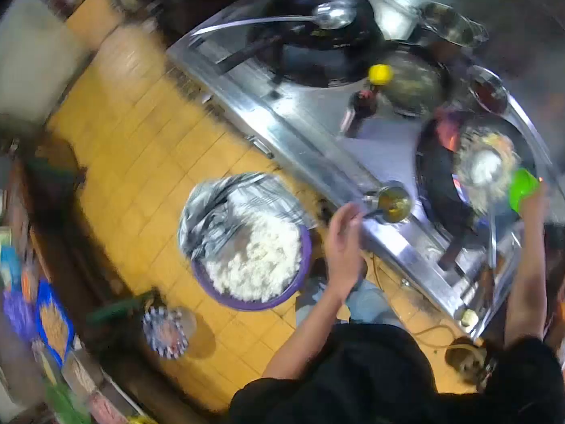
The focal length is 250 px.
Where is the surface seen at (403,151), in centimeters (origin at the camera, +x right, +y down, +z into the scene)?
(34.4, -18.0, 64.7)

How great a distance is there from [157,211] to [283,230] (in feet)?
3.177

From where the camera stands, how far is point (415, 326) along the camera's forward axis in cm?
124.6

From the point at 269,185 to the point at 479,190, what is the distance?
0.652 metres

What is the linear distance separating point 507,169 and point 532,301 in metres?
0.514

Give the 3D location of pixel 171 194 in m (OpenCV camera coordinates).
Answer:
(-0.648, -0.102, 1.333)

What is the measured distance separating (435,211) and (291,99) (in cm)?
54.8

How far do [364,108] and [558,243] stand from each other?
109.9 centimetres

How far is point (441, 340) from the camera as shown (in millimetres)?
1193

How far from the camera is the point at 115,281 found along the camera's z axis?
1245 millimetres

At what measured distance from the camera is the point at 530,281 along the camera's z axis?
0.255 meters

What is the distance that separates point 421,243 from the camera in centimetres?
67.8

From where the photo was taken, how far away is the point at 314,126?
0.712 metres

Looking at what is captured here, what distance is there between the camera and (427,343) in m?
1.218

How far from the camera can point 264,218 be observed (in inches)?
29.64

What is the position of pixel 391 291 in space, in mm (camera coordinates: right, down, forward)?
(622, 466, 1294)

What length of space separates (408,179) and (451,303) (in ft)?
1.303

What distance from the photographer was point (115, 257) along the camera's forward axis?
151.4 cm
